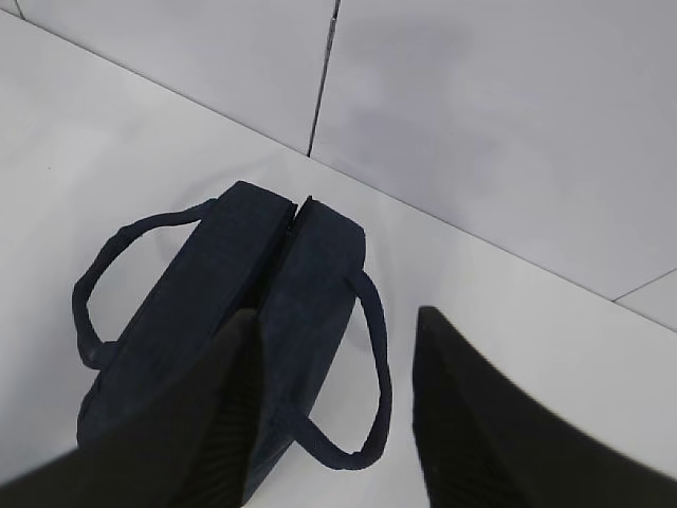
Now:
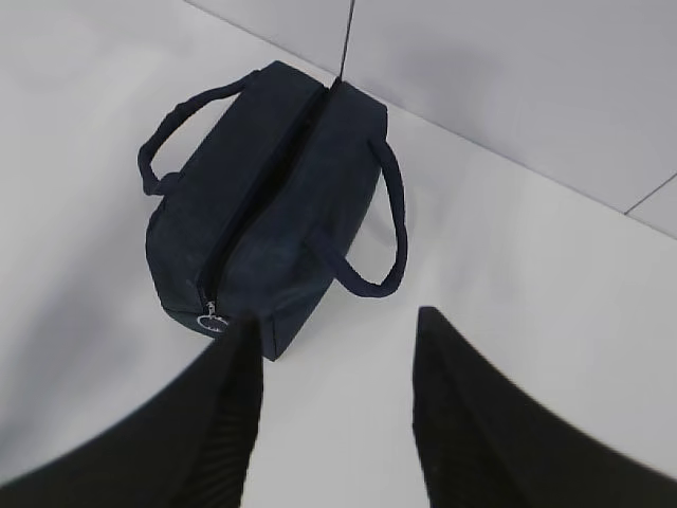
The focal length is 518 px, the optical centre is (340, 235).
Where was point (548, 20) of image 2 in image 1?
[542, 129]
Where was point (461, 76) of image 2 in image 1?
[443, 169]
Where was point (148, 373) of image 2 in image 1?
out of view
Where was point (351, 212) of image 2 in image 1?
[328, 357]
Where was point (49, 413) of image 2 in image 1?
out of view
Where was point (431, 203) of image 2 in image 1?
[411, 301]
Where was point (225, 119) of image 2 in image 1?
[180, 259]
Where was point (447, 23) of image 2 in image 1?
[429, 120]
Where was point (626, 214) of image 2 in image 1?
[615, 301]
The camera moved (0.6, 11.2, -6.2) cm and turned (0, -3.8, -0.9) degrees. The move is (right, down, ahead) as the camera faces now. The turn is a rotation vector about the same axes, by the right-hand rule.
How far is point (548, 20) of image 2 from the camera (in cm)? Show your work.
Same point in image 1: (542, 129)
Lens distortion: small
Without the rotation = (542, 129) rotated by (0, 3.8, 0.9) degrees = (584, 129)
Shift in y = 129 - 20 = 109 px
Pixels from centre = 129 - 235 = -106 px
Depth = (focal length · move down - pixels from centre · move ahead) / shift = (518 · 11.2 - (-106) · (-6.2)) / 109 = (5801.6 - 657.2) / 109 = 5144.4 / 109 = 47.2 cm
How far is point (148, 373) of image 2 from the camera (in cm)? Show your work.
Same point in image 1: out of view, so can't triangulate
Estimated depth ≈ 50.9 cm
